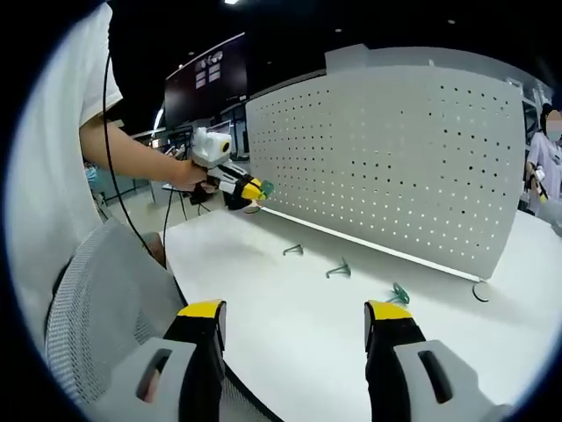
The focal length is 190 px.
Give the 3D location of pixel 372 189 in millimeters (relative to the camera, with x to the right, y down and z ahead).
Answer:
(160, -53, 339)

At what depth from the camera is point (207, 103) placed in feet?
2.198

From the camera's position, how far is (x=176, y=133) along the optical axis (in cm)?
404.5

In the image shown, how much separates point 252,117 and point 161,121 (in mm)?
5409

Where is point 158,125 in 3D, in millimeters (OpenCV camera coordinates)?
(-3870, -2653, 3880)

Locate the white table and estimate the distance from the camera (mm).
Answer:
(290,308), 255 mm

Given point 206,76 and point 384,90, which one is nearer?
point 384,90

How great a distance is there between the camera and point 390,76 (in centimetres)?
22.1

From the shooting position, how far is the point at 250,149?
1.897ft

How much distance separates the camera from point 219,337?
0.249ft

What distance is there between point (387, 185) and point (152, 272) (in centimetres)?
46.8

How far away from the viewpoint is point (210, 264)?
0.366 m

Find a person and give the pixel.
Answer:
(549, 149)

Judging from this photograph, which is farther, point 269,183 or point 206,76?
point 206,76

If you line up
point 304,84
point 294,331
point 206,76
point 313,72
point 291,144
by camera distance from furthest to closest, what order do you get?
1. point 313,72
2. point 206,76
3. point 291,144
4. point 304,84
5. point 294,331

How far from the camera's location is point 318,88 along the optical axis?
33.2 centimetres

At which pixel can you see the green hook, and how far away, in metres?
(266, 187), 0.364 metres

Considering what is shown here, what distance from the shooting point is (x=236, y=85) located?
23.24 inches

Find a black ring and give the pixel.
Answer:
(479, 290)

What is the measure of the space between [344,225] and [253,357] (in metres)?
0.333

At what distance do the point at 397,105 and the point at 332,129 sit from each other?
149 millimetres
